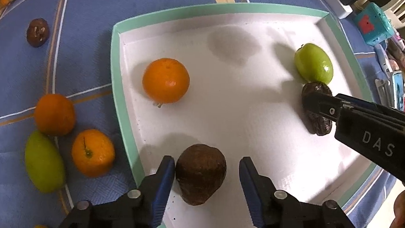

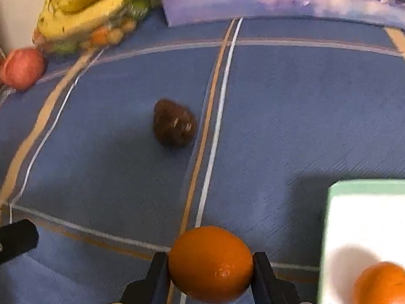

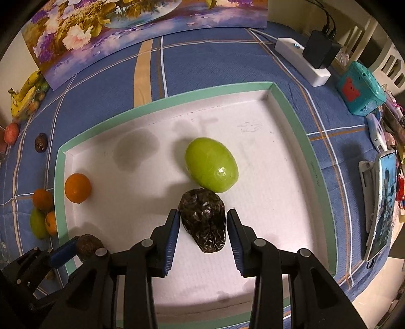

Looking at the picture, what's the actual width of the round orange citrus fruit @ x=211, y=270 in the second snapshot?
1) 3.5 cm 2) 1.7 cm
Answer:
1
